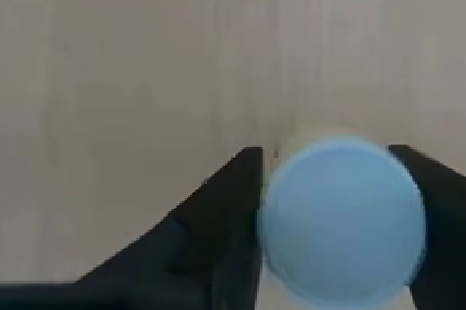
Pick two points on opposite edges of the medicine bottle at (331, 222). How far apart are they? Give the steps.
Real span ~ 2.6 cm
Opposite edges: (257, 222), (425, 222)
Apparent span = 425 - 257 = 168 px
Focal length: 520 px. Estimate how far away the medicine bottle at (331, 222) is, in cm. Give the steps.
Distance = focal length * real span / apparent span = 520 * 2.6 / 168 = 8.0 cm
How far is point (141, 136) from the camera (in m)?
0.15
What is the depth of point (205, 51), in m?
0.15
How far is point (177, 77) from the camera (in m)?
0.15
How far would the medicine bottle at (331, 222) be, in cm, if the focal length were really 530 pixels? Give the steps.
Distance = focal length * real span / apparent span = 530 * 2.6 / 168 = 8.2 cm
